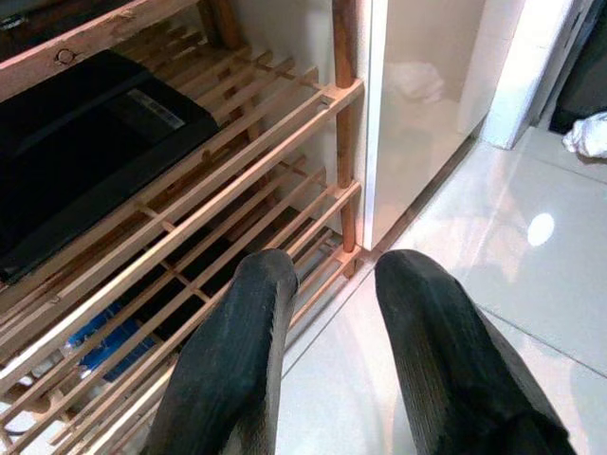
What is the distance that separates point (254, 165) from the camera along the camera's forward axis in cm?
43.7

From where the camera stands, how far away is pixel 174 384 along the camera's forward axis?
6.1cm

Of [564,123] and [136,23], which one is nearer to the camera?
[136,23]

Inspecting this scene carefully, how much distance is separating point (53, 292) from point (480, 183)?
878 mm

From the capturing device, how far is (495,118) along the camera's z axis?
101.7 centimetres

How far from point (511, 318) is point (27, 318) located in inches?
30.54

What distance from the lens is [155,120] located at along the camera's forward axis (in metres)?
0.414

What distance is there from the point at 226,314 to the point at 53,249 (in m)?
0.358

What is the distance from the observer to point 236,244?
603 mm

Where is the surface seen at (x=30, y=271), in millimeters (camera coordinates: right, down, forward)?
(-255, 41, 355)

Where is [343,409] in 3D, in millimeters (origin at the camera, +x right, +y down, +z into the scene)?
(66, 325, 687)

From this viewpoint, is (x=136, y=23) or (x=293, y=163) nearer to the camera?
(x=136, y=23)

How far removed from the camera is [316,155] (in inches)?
25.84

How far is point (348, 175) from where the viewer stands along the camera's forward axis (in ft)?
2.100

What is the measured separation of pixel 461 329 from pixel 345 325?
735 millimetres

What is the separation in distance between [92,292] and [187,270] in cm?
25.0

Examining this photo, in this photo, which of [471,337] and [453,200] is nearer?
[471,337]

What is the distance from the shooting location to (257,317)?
67 millimetres

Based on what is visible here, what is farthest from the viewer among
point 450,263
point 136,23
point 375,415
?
point 450,263

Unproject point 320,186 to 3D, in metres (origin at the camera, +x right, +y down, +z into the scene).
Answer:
(0.023, -0.071, 0.674)

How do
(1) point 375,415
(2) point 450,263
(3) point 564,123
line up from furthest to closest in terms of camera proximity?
(3) point 564,123 > (2) point 450,263 > (1) point 375,415

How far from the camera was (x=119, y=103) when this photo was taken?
41.7cm

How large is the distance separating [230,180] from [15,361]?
0.847ft
